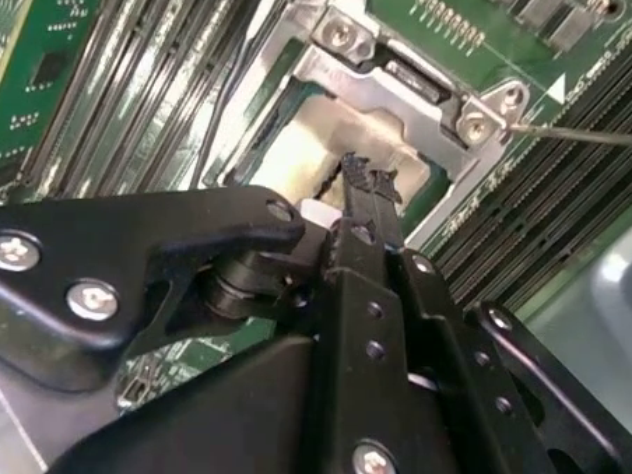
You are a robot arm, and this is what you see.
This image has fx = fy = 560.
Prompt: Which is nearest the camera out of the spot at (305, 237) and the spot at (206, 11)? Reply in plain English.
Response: It looks like the spot at (305, 237) is nearer.

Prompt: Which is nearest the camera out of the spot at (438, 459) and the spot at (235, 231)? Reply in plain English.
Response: It looks like the spot at (438, 459) is nearer.

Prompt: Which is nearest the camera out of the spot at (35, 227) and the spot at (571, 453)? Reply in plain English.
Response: It looks like the spot at (35, 227) is nearer.

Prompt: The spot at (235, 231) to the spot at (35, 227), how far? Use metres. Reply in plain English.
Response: roughly 0.034 m

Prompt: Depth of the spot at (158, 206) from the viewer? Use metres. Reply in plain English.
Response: 0.094 m.

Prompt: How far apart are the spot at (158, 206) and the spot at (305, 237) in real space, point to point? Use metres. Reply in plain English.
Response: Just about 0.036 m.

